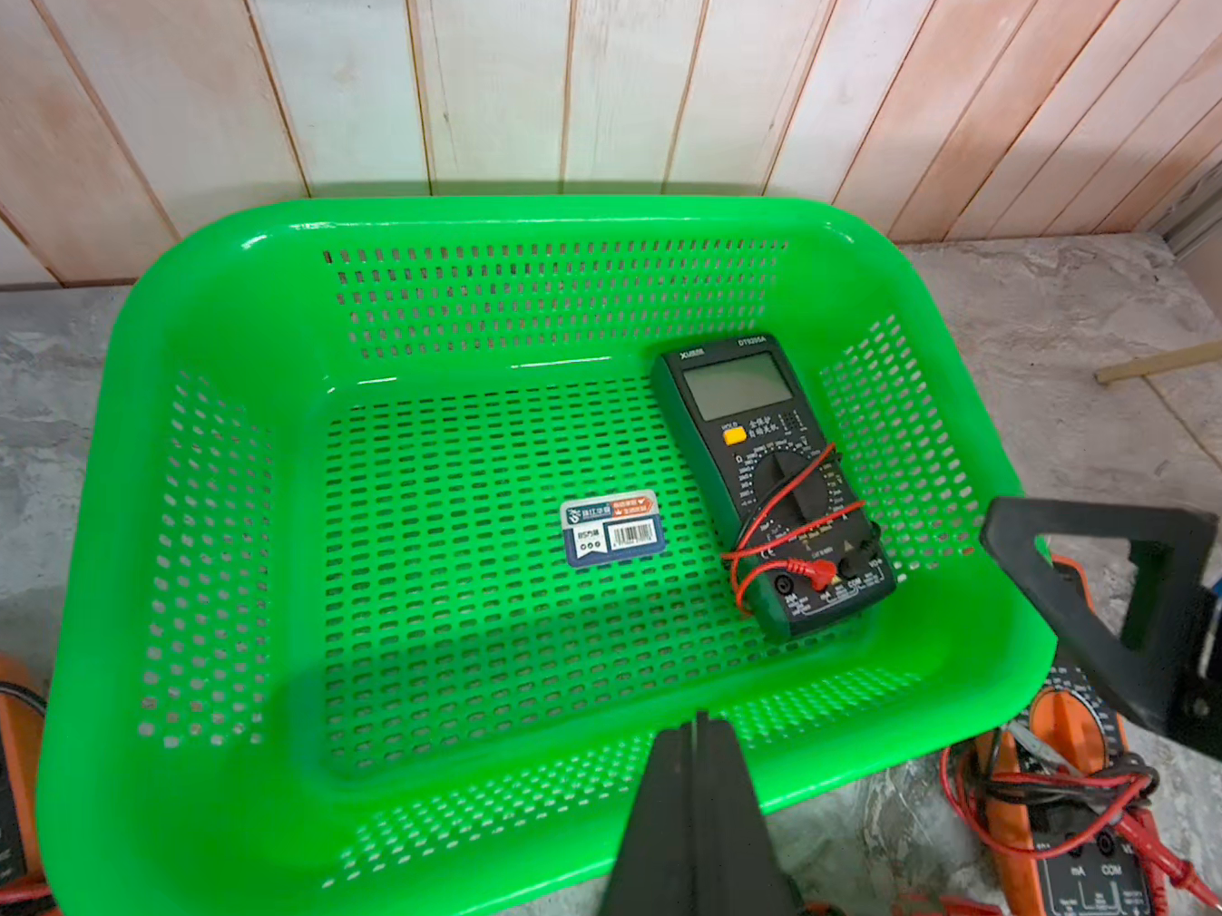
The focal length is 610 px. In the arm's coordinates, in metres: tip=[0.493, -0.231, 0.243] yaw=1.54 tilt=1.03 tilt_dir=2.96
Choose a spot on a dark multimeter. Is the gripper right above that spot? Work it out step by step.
Dark multimeter: at (731, 394)
Spot straight below the gripper: (589, 773)
Offset right in the image ≈ 0.069 m
Offset up in the image ≈ 0.183 m
Image right, in the arm's axes = (cos(yaw), sin(yaw)) = (cos(1.54), sin(1.54)) = (0.031, 1.000)
Image up, in the arm's axes = (-sin(yaw), cos(yaw)) = (-1.000, 0.031)
Move = offset right · image right + offset up · image up = 0.069 · (0.031, 1.000) + 0.183 · (-1.000, 0.031) = (-0.181, 0.075) m
Target = tip + move = (0.493, -0.231) + (-0.181, 0.075) = (0.312, -0.156) m
Distance to move = √((-0.181)² + 0.075²) = 0.196 m
Lined up (within 0.02 m)? 0.196 ≥ 0.02, so no
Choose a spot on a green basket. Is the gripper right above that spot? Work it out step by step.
Green basket: at (362, 708)
Spot straight below the gripper: (589, 773)
Offset right in the image ≈ -0.098 m
Offset up in the image ≈ 0.025 m
Image right, in the arm's axes = (cos(yaw), sin(yaw)) = (cos(1.54), sin(1.54)) = (0.031, 1.000)
Image up, in the arm's axes = (-sin(yaw), cos(yaw)) = (-1.000, 0.031)
Move = offset right · image right + offset up · image up = -0.098 · (0.031, 1.000) + 0.025 · (-1.000, 0.031) = (-0.028, -0.097) m
Target = tip + move = (0.493, -0.231) + (-0.028, -0.097) = (0.465, -0.328) m
Distance to move = √((-0.028)² + (-0.097)²) = 0.101 m
Lined up (within 0.02 m)? 0.101 ≥ 0.02, so no
